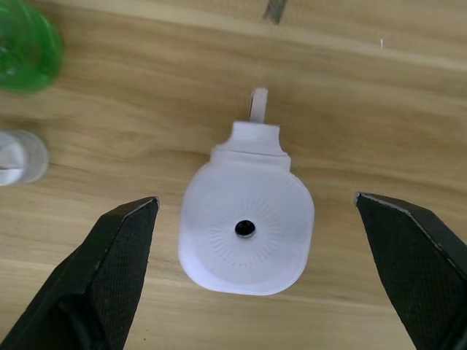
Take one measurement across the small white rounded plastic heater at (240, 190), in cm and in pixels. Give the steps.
Physical size ≈ 4.7 cm
Opposite edges: (189, 185), (311, 197)
Size in the image = √((311 - 189)² + (197 - 185)²) = 123 px
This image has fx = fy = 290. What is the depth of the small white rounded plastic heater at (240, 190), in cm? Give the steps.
Depth = focal length × physical size / size in the image = 290 × 4.7 / 123 = 11.1 cm
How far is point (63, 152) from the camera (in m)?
0.157
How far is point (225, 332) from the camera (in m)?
0.179
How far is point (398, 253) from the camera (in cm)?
7.7
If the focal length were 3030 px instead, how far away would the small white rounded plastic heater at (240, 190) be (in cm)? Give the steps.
Depth = focal length × physical size / size in the image = 3030 × 4.7 / 123 = 115.8 cm
